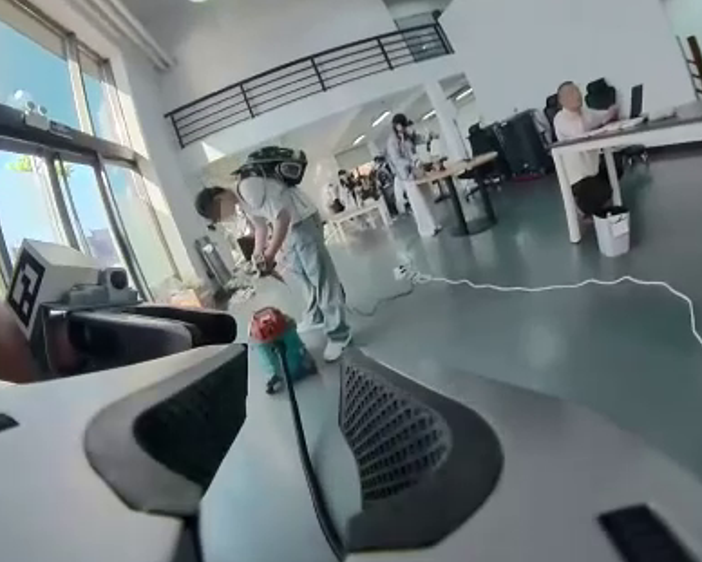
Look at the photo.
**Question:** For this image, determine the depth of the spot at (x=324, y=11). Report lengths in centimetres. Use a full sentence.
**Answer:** Seen from the camera, the spot at (x=324, y=11) lies at a depth of 389 cm.

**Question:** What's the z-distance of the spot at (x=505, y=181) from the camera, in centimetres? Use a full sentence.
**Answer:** From the viewpoint of this photo, the spot at (x=505, y=181) is 461 cm away.

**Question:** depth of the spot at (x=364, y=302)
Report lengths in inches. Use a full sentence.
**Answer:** The spot at (x=364, y=302) sits 99 in from the camera.

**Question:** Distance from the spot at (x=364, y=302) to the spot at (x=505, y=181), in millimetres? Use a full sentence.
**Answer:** The straight-line distance between the spot at (x=505, y=181) and the spot at (x=364, y=302) is 3963 mm.

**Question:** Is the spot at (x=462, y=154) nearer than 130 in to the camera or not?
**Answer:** No.

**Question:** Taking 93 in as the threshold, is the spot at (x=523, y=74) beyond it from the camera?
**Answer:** Yes.

